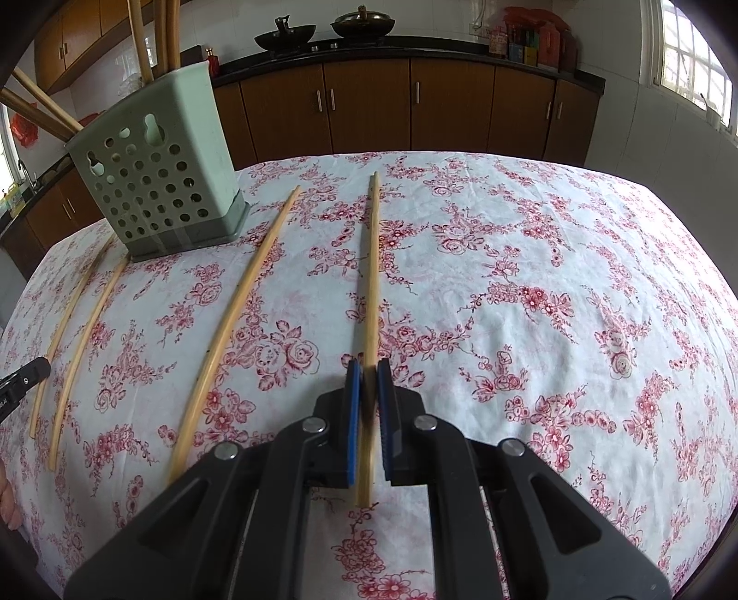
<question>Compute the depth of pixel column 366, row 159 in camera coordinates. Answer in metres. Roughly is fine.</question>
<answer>The camera is 0.29 m from pixel column 366, row 159.</answer>
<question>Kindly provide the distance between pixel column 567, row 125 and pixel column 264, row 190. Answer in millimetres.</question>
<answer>Close to 1697 mm.</answer>
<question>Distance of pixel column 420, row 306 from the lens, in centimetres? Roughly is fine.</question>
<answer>Pixel column 420, row 306 sits about 15 cm away.</answer>
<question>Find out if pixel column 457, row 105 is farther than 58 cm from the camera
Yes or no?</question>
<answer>Yes</answer>
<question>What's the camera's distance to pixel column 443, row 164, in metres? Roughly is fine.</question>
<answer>The camera is 0.27 m from pixel column 443, row 164.</answer>
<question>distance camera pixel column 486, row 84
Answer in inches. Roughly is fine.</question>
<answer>Roughly 37 in from the viewpoint.</answer>
